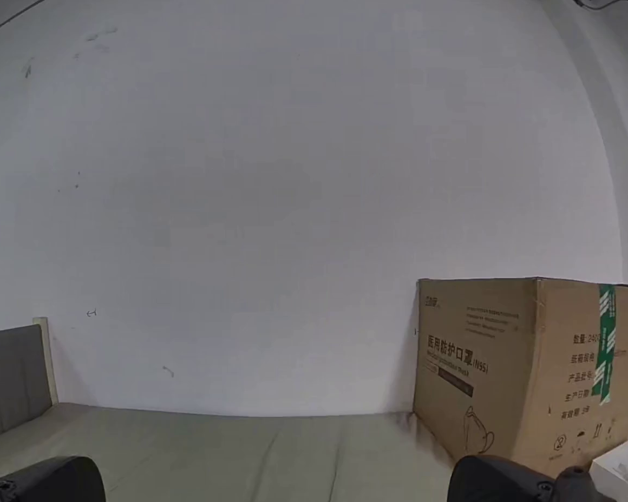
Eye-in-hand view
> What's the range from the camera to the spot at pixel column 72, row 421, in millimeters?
751 millimeters
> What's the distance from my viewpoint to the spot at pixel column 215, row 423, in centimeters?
89.3 centimeters
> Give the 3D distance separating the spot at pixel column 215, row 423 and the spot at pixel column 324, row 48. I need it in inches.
61.5 inches
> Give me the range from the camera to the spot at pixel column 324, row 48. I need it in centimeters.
119.4 centimeters
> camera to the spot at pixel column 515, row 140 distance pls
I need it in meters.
1.202 meters
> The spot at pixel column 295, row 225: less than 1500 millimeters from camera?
Yes
